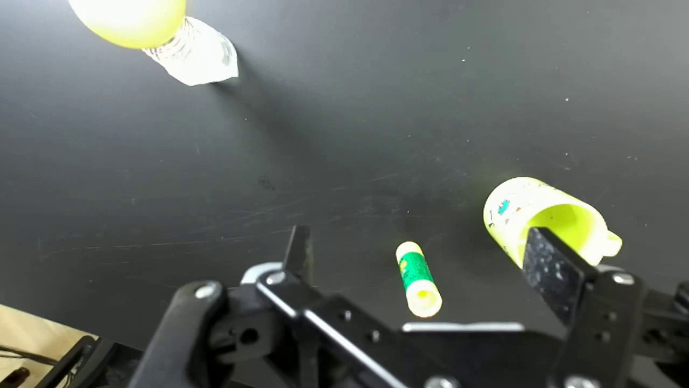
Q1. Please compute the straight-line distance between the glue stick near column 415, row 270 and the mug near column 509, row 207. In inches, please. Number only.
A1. 4.5

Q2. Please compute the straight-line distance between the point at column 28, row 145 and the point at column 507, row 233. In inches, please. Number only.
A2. 20.9

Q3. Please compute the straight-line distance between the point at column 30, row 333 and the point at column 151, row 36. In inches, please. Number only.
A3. 62.5

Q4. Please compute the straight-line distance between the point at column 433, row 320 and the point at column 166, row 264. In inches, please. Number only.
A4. 13.5

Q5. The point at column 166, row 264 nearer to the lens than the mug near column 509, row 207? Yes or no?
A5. no

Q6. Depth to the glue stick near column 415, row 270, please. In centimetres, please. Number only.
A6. 40.2

